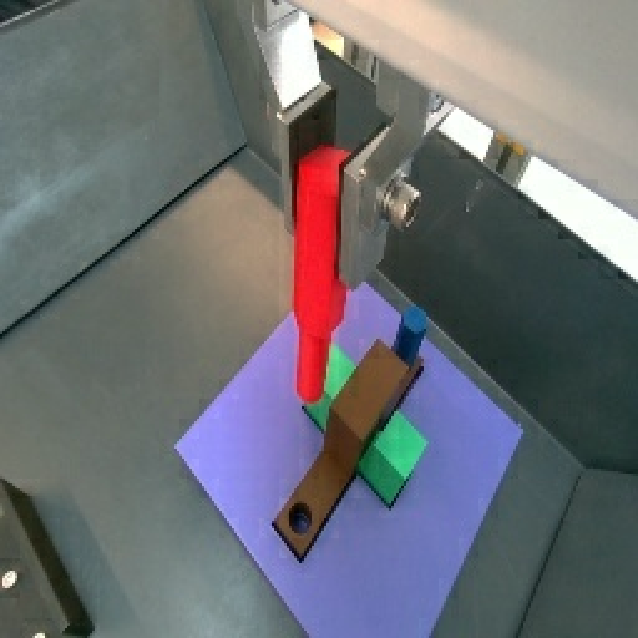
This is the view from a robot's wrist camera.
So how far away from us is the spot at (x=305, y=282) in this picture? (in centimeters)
Roughly 15.7 centimeters.

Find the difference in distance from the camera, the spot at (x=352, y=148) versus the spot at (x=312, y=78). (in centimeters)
Looks like 34.0 centimeters.

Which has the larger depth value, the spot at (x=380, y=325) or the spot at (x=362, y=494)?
I'd go with the spot at (x=380, y=325).

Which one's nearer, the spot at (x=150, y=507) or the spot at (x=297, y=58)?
The spot at (x=297, y=58), I think.

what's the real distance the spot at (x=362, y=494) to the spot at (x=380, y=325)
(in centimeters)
It comes to 13.4 centimeters.

